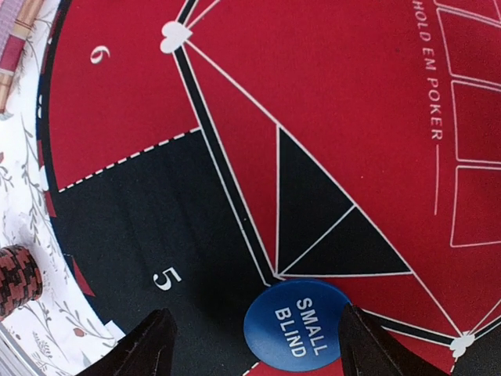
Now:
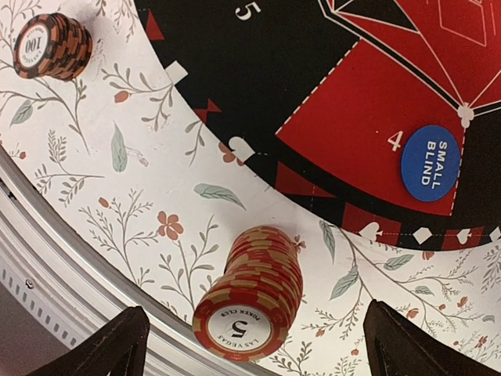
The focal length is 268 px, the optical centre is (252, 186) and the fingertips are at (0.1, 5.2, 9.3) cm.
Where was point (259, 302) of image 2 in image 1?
out of view
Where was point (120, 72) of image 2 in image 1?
[70, 311]
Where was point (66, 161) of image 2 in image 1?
[54, 359]
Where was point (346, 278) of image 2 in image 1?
out of view
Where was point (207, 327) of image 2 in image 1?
out of view
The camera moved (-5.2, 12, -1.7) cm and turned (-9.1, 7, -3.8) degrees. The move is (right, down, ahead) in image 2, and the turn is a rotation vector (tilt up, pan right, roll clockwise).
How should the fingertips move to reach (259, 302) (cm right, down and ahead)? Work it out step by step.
Match in image 1: out of view, so can't triangulate
Depth ≈ 9.5 cm
Right of the camera ≈ 0.3 cm
Down from the camera ≈ 4.4 cm
From the fingertips = (right, down, depth) - fingertips = (0.3, 4.4, 9.5) - (0.1, 5.2, 9.3) = (0.2, -0.8, 0.2) cm
Between the fingers? maybe
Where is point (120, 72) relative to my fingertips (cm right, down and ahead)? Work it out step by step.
Match in image 1: (70, 311)
Lens distortion: too large to triangulate
Depth ≈ 14.1 cm
Right of the camera ≈ -8.1 cm
Down from the camera ≈ -7.0 cm
From the fingertips = (right, down, depth) - fingertips = (-8.1, -7.0, 14.1) - (0.1, 5.2, 9.3) = (-8.2, -12.2, 4.8) cm
Between the fingers? no
